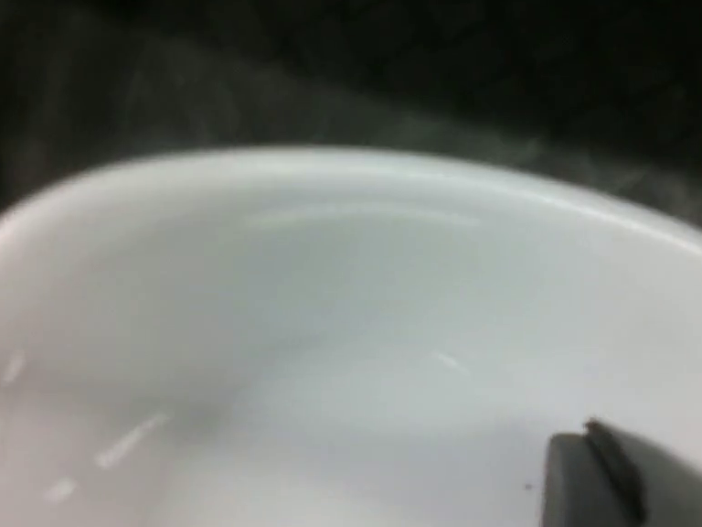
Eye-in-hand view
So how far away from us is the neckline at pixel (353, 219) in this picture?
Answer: Not found.
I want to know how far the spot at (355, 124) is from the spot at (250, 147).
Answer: 1.7 cm.
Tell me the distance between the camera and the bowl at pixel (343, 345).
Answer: 12.6 cm.
